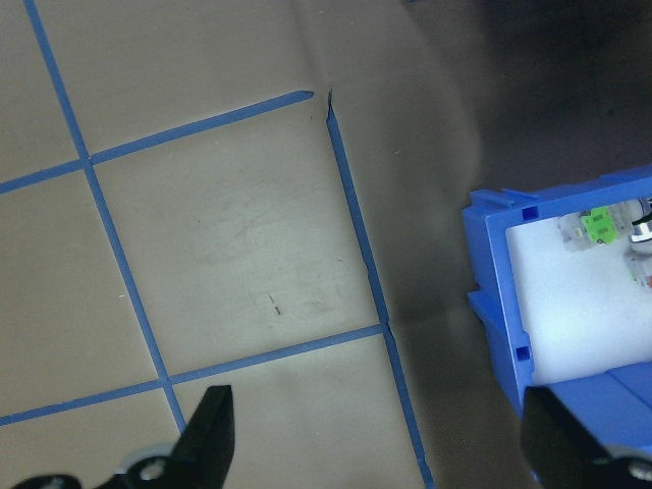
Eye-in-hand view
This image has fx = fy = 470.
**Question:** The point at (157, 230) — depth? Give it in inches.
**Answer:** It's 20.3 in away.

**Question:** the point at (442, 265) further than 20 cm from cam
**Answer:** Yes

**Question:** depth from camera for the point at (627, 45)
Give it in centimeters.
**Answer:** Somewhere near 45.7 cm.

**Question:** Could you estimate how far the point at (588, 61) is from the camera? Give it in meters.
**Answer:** Roughly 0.461 m from the viewpoint.

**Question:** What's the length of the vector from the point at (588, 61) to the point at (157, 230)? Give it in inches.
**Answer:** ~18.7 in

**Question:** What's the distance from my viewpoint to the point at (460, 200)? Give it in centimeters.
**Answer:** About 49.2 cm from the camera.

